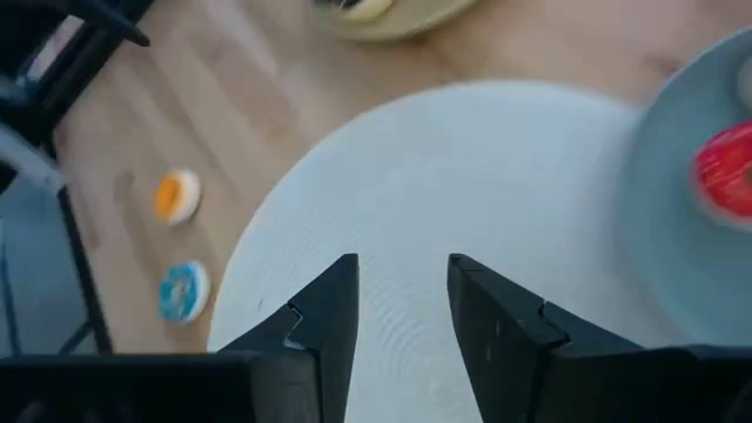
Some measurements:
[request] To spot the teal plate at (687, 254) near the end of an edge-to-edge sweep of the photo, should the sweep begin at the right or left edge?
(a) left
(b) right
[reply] a
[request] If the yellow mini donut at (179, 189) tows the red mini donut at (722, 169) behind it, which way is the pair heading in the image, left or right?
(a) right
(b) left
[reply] b
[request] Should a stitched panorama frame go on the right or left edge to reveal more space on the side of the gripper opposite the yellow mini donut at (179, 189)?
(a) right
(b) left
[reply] a
